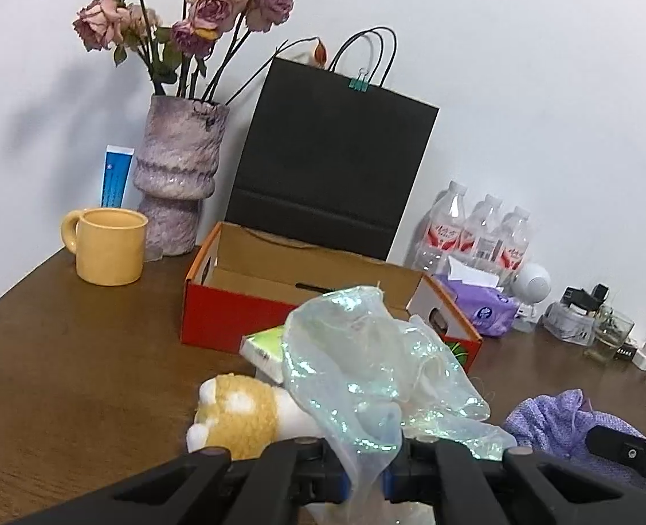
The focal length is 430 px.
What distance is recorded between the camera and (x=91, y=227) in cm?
46.9

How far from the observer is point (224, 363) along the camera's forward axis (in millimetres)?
416

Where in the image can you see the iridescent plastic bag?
[371,372]

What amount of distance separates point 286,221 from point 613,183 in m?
0.71

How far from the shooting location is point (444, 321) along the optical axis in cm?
56.8

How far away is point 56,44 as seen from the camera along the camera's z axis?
0.60 meters

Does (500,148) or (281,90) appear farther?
(500,148)

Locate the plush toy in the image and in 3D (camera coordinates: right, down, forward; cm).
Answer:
[239,415], at (-5.7, 10.1, 27.0)

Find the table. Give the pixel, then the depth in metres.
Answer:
[44,390], 0.297 metres

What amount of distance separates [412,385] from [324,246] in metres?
0.52

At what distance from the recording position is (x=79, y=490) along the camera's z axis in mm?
222

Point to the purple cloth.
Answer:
[560, 418]

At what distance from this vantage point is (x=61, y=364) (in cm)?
33.5

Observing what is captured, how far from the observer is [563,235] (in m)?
0.81

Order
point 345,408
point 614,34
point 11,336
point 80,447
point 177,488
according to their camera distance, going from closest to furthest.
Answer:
point 177,488 < point 345,408 < point 80,447 < point 11,336 < point 614,34

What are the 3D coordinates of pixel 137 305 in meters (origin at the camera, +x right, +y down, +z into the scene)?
(-0.222, 0.045, 0.477)

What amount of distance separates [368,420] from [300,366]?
25 mm

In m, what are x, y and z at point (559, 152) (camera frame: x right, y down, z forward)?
(0.466, -0.235, 0.750)

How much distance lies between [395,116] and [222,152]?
0.29 metres

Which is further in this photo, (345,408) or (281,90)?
(281,90)

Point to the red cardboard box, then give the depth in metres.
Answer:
(234, 315), 0.419 metres

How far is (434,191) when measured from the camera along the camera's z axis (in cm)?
76.3
